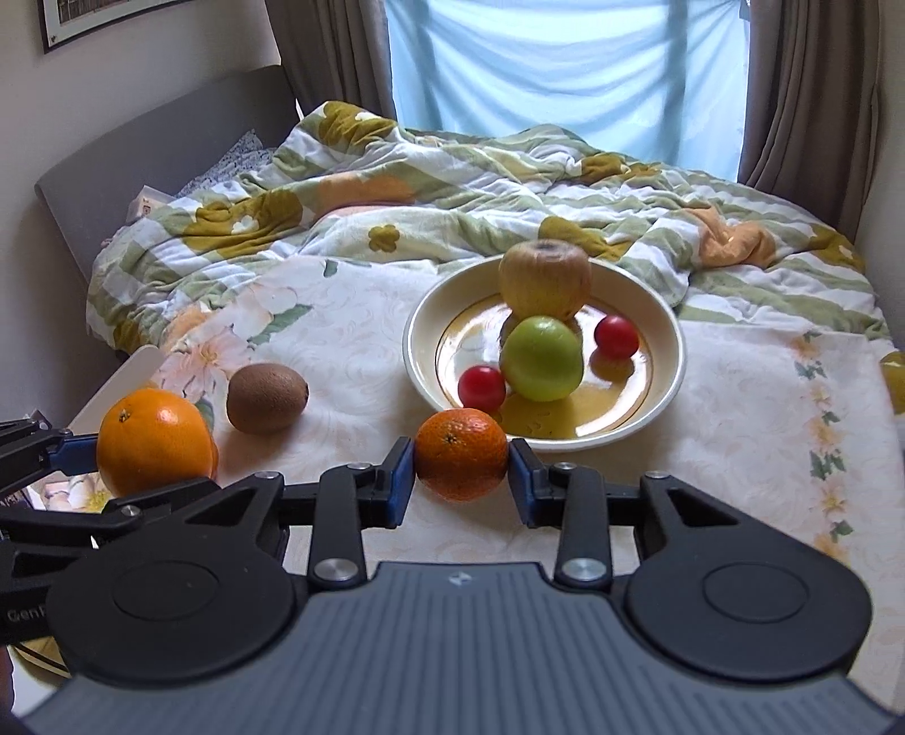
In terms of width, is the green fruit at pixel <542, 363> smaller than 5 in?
yes
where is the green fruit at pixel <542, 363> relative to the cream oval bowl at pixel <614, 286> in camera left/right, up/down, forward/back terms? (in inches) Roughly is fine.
left 3 in, down 2 in, back 3 in
